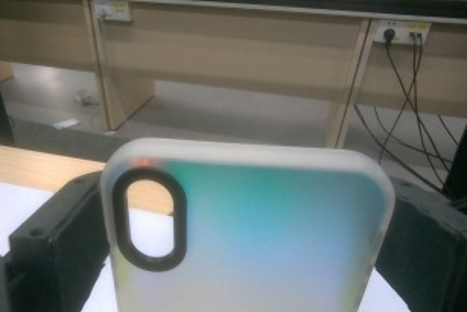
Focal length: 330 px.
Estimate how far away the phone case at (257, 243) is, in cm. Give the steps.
Physical size ≈ 6.2 cm
Opposite edges: (110, 243), (381, 243)
Size in pixels = 381 − 110 = 271 px
Depth = focal length × physical size ÷ size in pixels = 330 × 6.2 ÷ 271 = 7.5 cm
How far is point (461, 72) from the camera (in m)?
1.25
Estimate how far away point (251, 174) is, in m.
0.07
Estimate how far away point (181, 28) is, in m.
1.45
